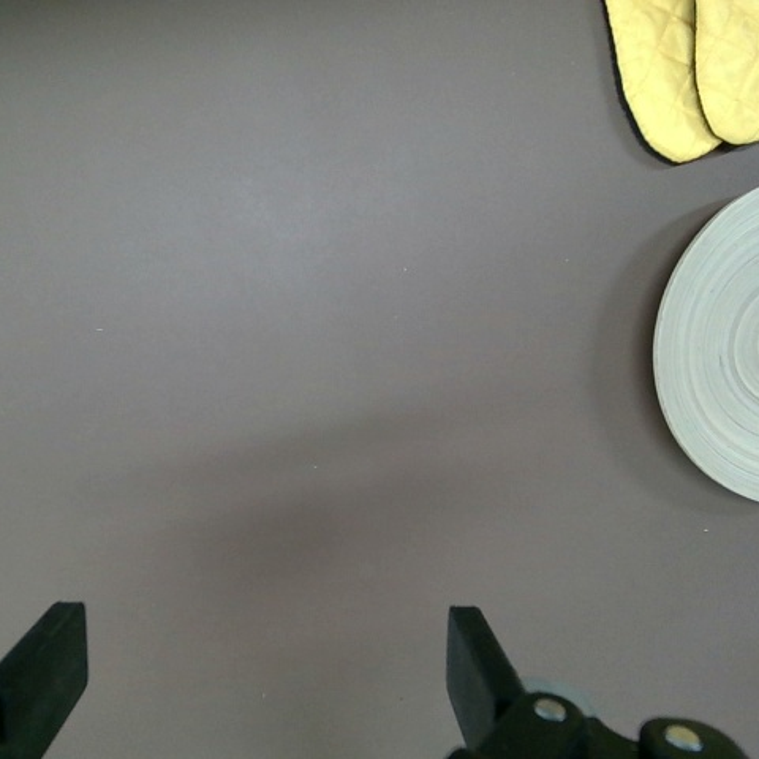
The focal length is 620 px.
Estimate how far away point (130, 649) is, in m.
0.59
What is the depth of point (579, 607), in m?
0.59
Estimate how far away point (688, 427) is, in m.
0.56
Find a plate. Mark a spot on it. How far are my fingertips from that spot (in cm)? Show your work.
Where the fingertips would meet: pixel (270, 618), depth ≈ 16.4 cm
Plate: pixel (734, 312), depth ≈ 54.3 cm
Forward = object depth - fingertip depth = 54.3 - 16.4 = 37.9 cm
Right of the fingertips ≈ 39.2 cm
Down from the fingertips ≈ -12.9 cm
Total distance = sqrt(forward^2 + right^2 + down^2) = sqrt(37.9^2 + 39.2^2 + (-12.9)^2) = 56.0 cm
